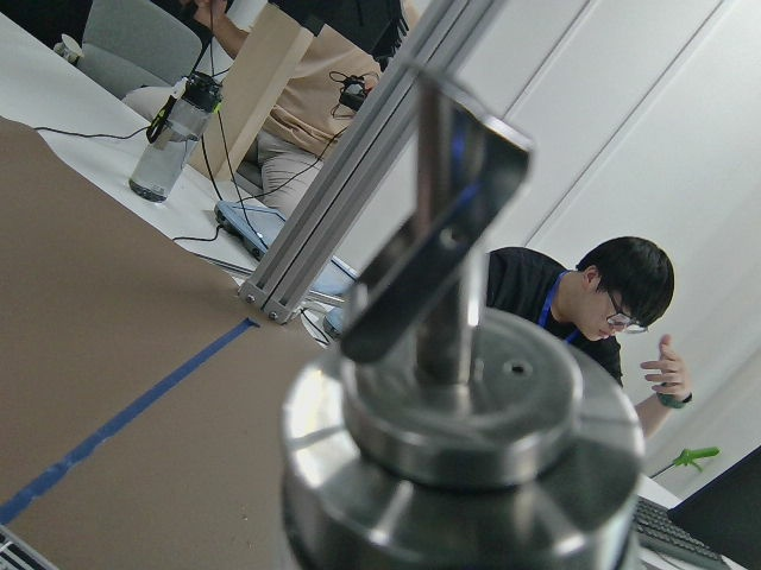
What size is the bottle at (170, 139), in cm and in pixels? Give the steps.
Physical size ≈ 24.1 cm
Edge pixels: (140, 195), (207, 75)
Size in pixels = √((207 - 140)² + (195 - 75)²) = 137 px
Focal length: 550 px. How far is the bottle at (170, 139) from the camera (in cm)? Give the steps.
Distance from the camera = focal length × physical size / size in pixels = 550 × 24.1 / 137 = 96.8 cm
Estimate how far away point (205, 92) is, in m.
0.918
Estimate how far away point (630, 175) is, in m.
2.333
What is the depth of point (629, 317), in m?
1.082
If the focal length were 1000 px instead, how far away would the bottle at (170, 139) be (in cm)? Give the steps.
Distance from the camera = focal length × physical size / size in pixels = 1000 × 24.1 / 137 = 175.9 cm
